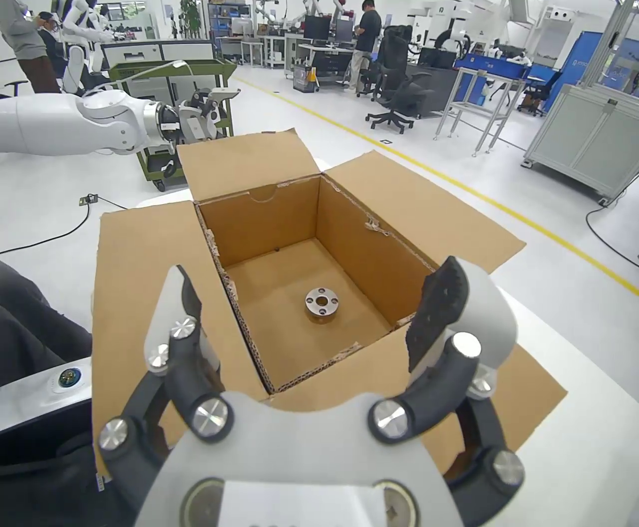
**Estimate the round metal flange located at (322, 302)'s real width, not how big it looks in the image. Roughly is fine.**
6cm

